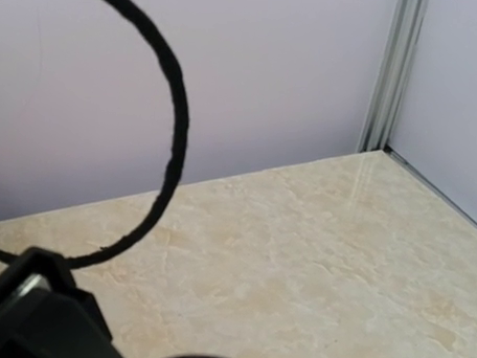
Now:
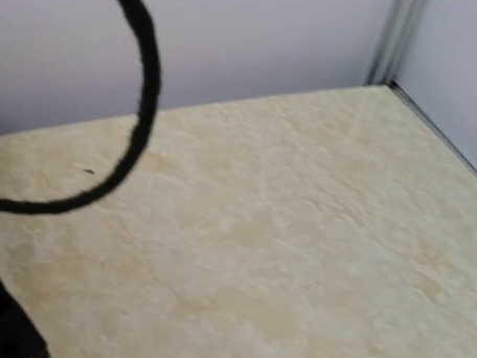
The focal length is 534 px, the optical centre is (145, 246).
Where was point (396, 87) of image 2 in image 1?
[391, 151]
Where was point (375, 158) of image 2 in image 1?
[378, 219]
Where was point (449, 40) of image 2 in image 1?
[437, 101]
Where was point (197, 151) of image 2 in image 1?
[207, 224]
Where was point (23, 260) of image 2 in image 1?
hidden
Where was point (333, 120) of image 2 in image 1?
[334, 187]
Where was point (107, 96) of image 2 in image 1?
[115, 177]
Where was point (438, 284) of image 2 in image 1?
[453, 332]
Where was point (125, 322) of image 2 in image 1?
out of view
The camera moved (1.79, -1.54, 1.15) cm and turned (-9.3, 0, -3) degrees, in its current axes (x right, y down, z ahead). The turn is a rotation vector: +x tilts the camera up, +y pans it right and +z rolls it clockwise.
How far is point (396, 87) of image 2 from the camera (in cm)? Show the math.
Same point in image 1: (391, 151)
Lens distortion: too large to triangulate
Estimated depth: about 78.6 cm
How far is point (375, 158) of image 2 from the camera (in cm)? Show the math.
Same point in image 1: (378, 219)
Lens distortion: too large to triangulate
Estimated depth: about 63.2 cm
